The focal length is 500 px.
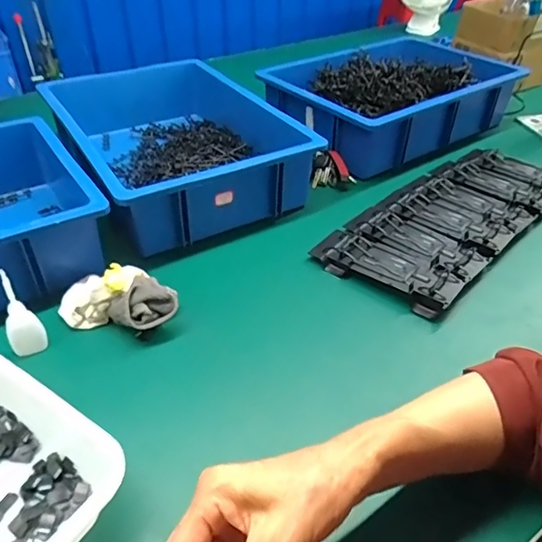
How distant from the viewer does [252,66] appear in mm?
1395

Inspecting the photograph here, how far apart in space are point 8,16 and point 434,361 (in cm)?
234.3

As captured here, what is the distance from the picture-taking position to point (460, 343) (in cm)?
57.6

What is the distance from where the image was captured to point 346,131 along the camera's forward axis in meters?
0.800

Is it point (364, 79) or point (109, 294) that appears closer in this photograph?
point (109, 294)

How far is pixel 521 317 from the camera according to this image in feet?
1.949

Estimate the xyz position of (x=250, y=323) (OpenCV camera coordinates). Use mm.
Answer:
(-26, 65, 620)

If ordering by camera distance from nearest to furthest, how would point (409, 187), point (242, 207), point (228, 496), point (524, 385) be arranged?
point (228, 496), point (524, 385), point (242, 207), point (409, 187)

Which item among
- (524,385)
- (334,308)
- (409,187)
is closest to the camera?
(524,385)

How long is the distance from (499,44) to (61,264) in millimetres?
1053

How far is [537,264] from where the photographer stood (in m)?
0.669

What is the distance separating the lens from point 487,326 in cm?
58.7

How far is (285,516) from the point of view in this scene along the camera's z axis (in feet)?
0.961

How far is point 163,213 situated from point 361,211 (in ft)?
0.991

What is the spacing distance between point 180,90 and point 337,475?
2.764 ft

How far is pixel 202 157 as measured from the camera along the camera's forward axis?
2.599 ft

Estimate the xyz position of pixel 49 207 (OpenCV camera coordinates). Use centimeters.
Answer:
(-33.5, -9.6, 75.5)

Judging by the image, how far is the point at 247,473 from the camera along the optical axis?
0.310 metres

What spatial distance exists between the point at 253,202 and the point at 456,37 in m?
0.825

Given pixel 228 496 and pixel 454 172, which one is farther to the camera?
pixel 454 172

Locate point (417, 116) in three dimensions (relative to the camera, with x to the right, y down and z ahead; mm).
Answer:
(234, -248, 799)

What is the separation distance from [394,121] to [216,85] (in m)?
0.342

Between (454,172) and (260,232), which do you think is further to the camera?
(454,172)
